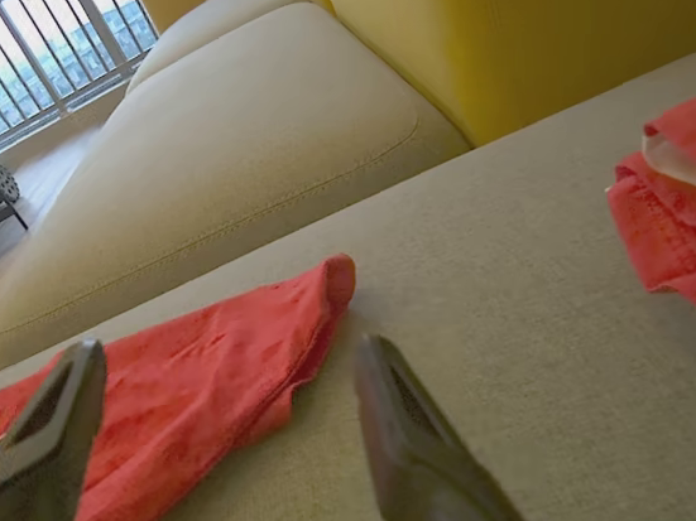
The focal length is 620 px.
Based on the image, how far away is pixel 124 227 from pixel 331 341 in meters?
0.435

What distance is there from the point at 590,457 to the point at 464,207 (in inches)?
6.64

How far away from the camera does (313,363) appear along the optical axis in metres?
0.275

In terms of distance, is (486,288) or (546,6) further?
(546,6)

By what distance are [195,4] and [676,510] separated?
235.0cm

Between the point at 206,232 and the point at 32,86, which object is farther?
the point at 32,86

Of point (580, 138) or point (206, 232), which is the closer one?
point (580, 138)

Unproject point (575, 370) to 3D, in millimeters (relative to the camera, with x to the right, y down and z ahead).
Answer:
(74, 36, 227)

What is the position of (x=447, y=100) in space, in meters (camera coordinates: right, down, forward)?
(0.089, -0.148, 0.600)

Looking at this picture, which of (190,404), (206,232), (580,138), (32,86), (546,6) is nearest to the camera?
(190,404)

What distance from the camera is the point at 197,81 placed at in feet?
3.548

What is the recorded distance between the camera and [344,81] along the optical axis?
28.73 inches

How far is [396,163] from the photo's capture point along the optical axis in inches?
23.23

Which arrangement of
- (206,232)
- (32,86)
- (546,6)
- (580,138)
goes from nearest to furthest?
(580,138)
(546,6)
(206,232)
(32,86)

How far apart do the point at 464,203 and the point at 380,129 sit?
0.268 metres

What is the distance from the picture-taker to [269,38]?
3.620ft

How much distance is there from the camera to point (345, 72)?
2.480ft

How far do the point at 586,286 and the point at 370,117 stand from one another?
0.388 meters

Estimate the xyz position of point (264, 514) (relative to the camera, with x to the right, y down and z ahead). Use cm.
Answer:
(-2.9, 8.9, 22.0)

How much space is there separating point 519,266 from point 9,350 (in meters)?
0.547

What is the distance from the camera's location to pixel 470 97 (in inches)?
21.66

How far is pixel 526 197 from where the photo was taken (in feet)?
1.079

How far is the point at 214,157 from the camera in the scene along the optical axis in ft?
2.303
